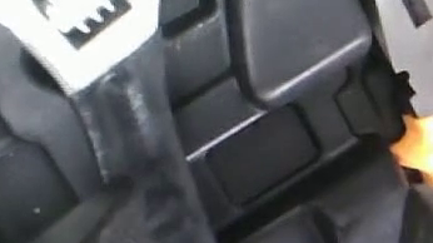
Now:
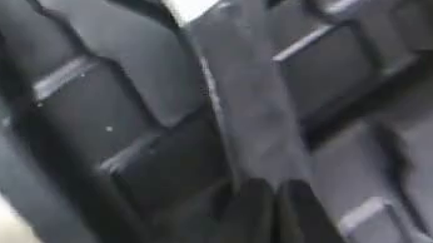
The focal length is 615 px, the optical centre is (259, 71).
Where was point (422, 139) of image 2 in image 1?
[359, 227]
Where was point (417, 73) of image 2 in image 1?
[356, 158]
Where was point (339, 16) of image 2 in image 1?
[275, 102]
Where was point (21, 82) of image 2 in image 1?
out of view
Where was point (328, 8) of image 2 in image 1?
[263, 93]
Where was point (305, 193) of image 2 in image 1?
on the gripper
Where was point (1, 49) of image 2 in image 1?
out of view
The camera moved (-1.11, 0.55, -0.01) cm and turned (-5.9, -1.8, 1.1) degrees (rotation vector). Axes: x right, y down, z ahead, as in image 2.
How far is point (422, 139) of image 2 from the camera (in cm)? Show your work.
Same point in image 1: (359, 227)
Lens distortion: small
Without the rotation = (359, 227) rotated by (5.9, 1.8, -1.1) degrees = (379, 160)
Disparity in x = 379 - 422 = -43 px
Pixels from centre = 379 - 259 = 120 px
Depth = (focal length * move right - pixels from centre * move ahead) / disparity = (615 * (-1.11) - 120 * (-0.01)) / (-43) = (-682.65 - (-1.2)) / (-43) = -681.45 / (-43) = 15.8 cm
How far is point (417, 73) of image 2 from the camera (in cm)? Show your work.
Same point in image 1: (356, 158)
Lens distortion: small
Without the rotation = (356, 158) rotated by (5.9, 1.8, -1.1) degrees = (376, 92)
Disparity in x = 376 - 417 = -41 px
Pixels from centre = 376 - 259 = 117 px
Depth = (focal length * move right - pixels from centre * move ahead) / disparity = (615 * (-1.11) - 117 * (-0.01)) / (-41) = (-682.65 - (-1.17)) / (-41) = -681.48 / (-41) = 16.6 cm
